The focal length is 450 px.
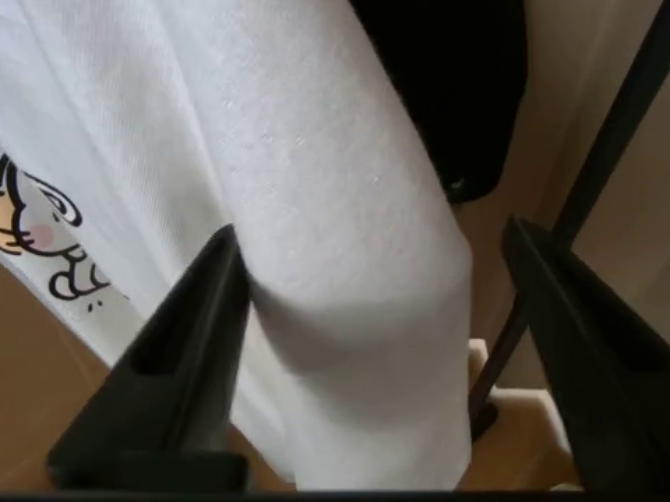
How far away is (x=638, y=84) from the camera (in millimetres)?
245

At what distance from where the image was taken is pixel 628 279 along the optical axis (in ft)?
2.200

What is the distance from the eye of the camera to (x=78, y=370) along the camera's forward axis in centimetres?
115.0

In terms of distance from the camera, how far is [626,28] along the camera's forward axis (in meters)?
0.475

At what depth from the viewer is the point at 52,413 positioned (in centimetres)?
107.7

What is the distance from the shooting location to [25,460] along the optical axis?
1.012 metres

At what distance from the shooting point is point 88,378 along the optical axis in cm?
113.2

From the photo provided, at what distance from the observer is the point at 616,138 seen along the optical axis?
274mm
